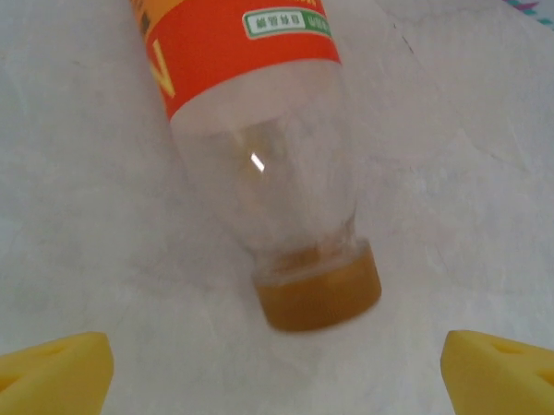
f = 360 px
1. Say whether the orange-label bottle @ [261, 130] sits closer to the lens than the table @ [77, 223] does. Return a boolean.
True
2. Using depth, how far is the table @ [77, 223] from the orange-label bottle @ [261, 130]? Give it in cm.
7.5cm.
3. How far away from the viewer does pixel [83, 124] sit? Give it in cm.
13.2cm.
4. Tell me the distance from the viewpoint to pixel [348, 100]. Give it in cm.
16.3cm.
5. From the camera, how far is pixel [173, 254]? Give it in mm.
132mm.
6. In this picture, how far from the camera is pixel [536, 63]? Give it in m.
0.200m.
